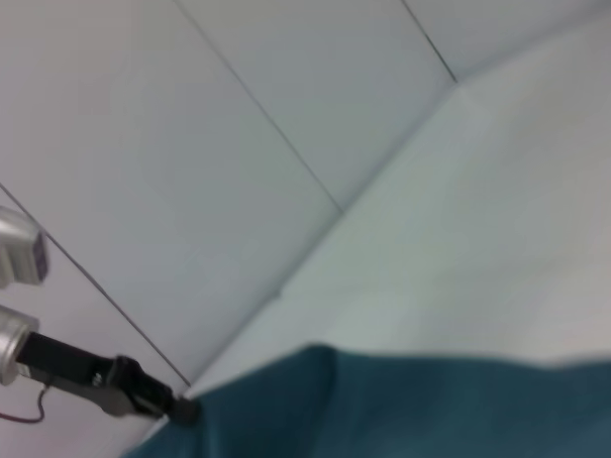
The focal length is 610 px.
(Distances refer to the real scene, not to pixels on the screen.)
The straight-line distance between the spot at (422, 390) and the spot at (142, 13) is 729 millimetres.
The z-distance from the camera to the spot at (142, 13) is 939 millimetres.
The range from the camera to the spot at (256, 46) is 1026 millimetres.
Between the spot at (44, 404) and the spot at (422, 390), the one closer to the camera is the spot at (422, 390).
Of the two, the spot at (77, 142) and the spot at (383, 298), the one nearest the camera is the spot at (383, 298).
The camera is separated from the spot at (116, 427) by 841 millimetres.
